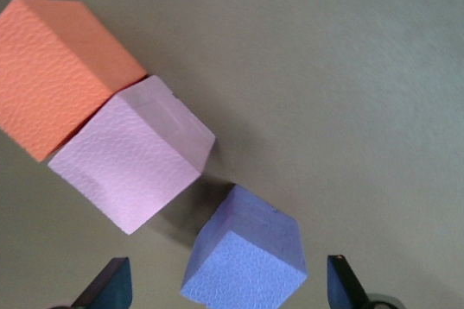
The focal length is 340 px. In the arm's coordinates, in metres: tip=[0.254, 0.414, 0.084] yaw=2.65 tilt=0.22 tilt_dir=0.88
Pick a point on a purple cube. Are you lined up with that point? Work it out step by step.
Purple cube: at (245, 262)
Spot straight below the gripper: (236, 214)
Error right in the picture ~ 0.007 m
Error up in the picture ~ -0.025 m
Picture right, in the arm's axes = (cos(yaw), sin(yaw)) = (cos(2.65), sin(2.65)) = (-0.882, 0.472)
Picture up, in the arm's axes = (-sin(yaw), cos(yaw)) = (-0.472, -0.882)
Move = error right * picture right + error up * picture up = 0.007 * (-0.882, 0.472) + (-0.025) * (-0.472, -0.882) = (0.006, 0.025) m
New position = tip + move = (0.254, 0.414) + (0.006, 0.025) = (0.260, 0.439) m
Distance to move = sqrt(0.006**2 + 0.025**2) = 0.026 m
Lined up (within 0.02 m)? 0.026 >= 0.02, so no
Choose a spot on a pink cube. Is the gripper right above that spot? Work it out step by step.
Pink cube: at (133, 159)
Spot straight below the gripper: (236, 214)
Error right in the picture ~ -0.051 m
Error up in the picture ~ 0.043 m
Picture right, in the arm's axes = (cos(yaw), sin(yaw)) = (cos(2.65), sin(2.65)) = (-0.882, 0.472)
Picture up, in the arm's axes = (-sin(yaw), cos(yaw)) = (-0.472, -0.882)
Move = error right * picture right + error up * picture up = -0.051 * (-0.882, 0.472) + 0.043 * (-0.472, -0.882) = (0.025, -0.062) m
New position = tip + move = (0.254, 0.414) + (0.025, -0.062) = (0.279, 0.352) m
Distance to move = sqrt(0.025**2 + (-0.062)**2) = 0.067 m
Lined up (within 0.02 m)? 0.067 >= 0.02, so no
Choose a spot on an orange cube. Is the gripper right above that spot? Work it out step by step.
Orange cube: at (47, 72)
Spot straight below the gripper: (236, 214)
Error right in the picture ~ -0.089 m
Error up in the picture ~ 0.088 m
Picture right, in the arm's axes = (cos(yaw), sin(yaw)) = (cos(2.65), sin(2.65)) = (-0.882, 0.472)
Picture up, in the arm's axes = (-sin(yaw), cos(yaw)) = (-0.472, -0.882)
Move = error right * picture right + error up * picture up = -0.089 * (-0.882, 0.472) + 0.088 * (-0.472, -0.882) = (0.037, -0.120) m
New position = tip + move = (0.254, 0.414) + (0.037, -0.120) = (0.291, 0.294) m
Distance to move = sqrt(0.037**2 + (-0.120)**2) = 0.126 m
Lined up (within 0.02 m)? 0.126 >= 0.02, so no
